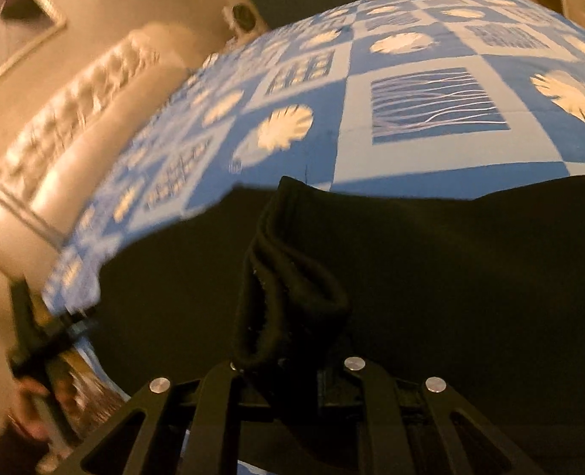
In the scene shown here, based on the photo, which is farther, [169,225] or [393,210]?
[169,225]

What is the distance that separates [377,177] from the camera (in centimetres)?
22.1

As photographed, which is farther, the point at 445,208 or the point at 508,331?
the point at 445,208

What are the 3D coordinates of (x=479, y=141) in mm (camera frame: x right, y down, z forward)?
(171, -91, 185)

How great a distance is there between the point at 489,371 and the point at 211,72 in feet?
4.930

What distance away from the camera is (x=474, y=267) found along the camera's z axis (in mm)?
126

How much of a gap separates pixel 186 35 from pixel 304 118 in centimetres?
175.2

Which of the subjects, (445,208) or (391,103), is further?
(391,103)

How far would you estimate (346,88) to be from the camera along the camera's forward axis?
1.133 ft

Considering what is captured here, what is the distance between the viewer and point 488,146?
0.177 m

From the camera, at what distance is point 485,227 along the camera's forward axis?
136 mm

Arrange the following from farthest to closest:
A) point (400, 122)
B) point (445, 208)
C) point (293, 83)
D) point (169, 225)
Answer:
point (293, 83) → point (169, 225) → point (400, 122) → point (445, 208)

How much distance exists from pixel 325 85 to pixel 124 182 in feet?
2.274

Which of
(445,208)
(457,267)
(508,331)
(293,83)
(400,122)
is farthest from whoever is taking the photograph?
(293,83)

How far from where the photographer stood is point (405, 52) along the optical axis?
34.4 centimetres

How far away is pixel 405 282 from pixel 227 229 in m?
0.175

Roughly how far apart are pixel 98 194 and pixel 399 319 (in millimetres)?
1159

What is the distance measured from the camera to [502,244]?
0.125m

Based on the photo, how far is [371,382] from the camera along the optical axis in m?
0.066

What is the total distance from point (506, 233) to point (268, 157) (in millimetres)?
277

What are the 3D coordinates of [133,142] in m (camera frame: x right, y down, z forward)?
(-0.783, -0.473, 1.060)

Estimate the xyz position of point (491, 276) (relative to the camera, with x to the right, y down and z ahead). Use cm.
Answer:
(11.5, 2.2, 11.8)

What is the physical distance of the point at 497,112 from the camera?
0.616 ft
